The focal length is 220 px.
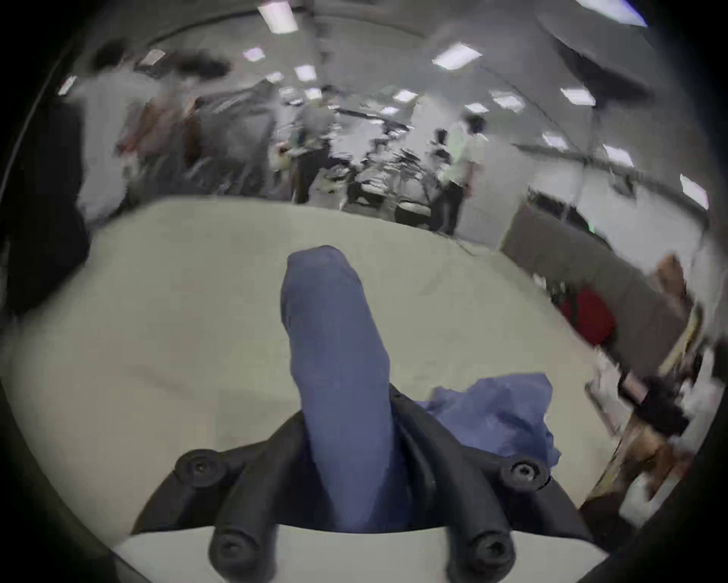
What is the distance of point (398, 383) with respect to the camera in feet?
0.888

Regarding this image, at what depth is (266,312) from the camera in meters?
0.325

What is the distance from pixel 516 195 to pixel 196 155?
3891 millimetres

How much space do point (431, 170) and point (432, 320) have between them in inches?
110.94

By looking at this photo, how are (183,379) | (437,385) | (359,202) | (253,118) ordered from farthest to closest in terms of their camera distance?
1. (359,202)
2. (253,118)
3. (437,385)
4. (183,379)

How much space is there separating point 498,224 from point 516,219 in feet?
7.704

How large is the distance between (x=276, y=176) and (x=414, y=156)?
2.062 metres

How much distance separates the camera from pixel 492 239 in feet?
9.994

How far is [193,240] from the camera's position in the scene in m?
0.462

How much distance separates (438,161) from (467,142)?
1.061m

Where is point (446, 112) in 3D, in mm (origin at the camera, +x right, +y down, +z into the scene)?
(2085, -4541, 3963)

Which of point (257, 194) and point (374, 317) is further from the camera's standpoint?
point (257, 194)

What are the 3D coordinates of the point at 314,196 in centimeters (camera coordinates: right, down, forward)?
(-88.2, -170.9, 354.5)

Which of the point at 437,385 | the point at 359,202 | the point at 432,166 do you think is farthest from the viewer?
the point at 359,202

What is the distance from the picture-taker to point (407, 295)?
46.5 centimetres

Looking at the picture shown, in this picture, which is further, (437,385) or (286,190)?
(286,190)

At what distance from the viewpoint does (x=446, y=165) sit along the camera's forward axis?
257.0cm

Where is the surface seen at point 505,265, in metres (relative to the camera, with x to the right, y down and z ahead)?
(0.679, -0.132, 0.897)

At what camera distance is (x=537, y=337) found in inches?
17.25

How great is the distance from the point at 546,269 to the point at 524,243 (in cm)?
21.2

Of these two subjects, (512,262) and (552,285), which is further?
(512,262)

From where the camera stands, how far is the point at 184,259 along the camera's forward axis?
0.382 metres

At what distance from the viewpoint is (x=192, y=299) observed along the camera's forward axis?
0.297 meters
